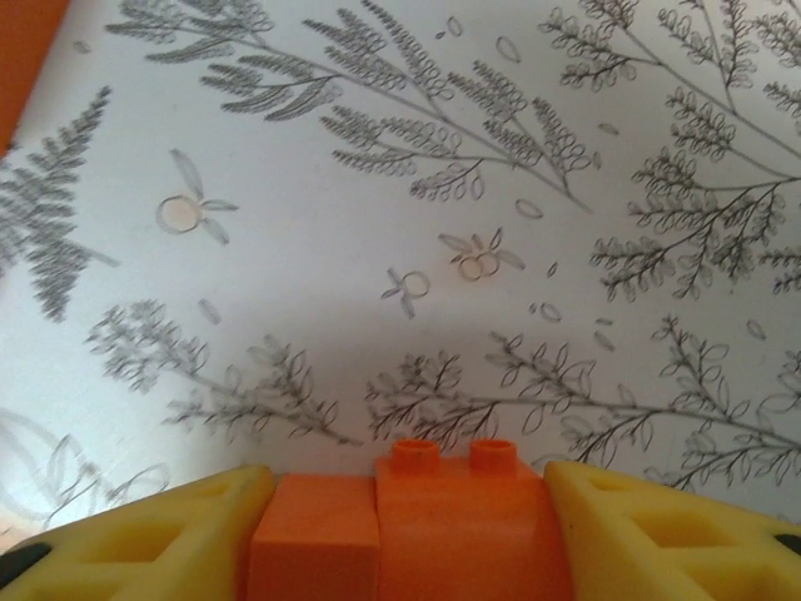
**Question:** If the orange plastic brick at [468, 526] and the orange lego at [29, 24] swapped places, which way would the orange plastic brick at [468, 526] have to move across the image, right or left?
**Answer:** Left

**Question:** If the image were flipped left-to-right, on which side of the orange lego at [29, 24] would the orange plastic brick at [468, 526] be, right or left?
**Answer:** Left

